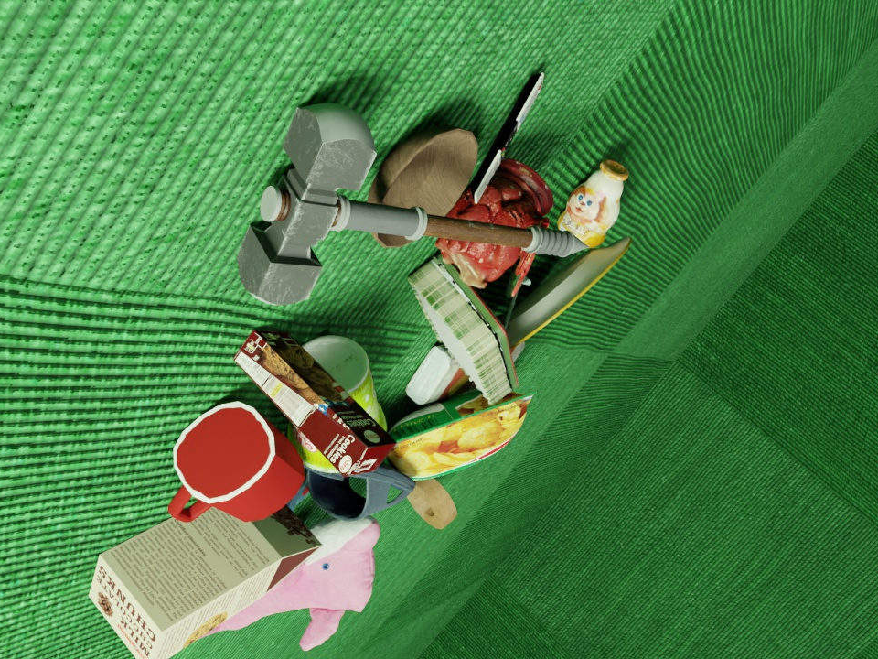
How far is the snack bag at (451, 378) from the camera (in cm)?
111.3
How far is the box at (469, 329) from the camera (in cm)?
90.3
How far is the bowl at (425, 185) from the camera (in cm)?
68.5
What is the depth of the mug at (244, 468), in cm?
74.2
